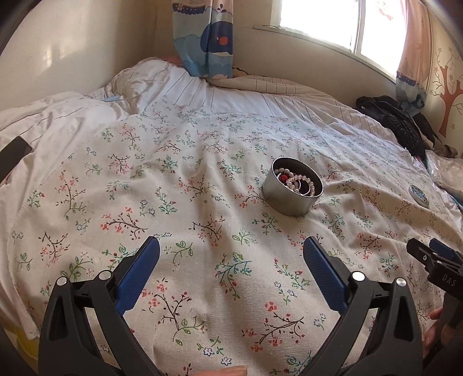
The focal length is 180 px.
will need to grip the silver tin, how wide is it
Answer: 9.0 centimeters.
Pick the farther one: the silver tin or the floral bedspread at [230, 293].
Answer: The silver tin.
